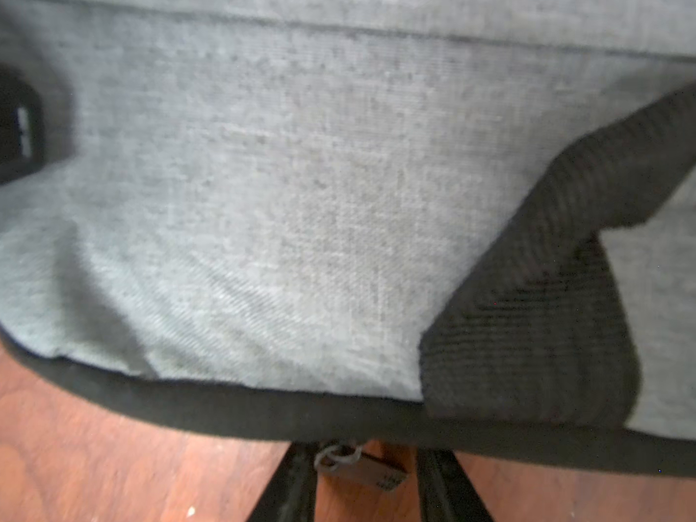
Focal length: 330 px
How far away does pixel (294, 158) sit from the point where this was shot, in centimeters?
7.0cm
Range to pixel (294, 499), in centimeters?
7.1cm
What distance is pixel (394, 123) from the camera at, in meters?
0.067m
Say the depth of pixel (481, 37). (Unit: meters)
0.062m
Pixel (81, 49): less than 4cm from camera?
no
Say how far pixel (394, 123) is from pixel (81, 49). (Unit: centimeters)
6.7cm
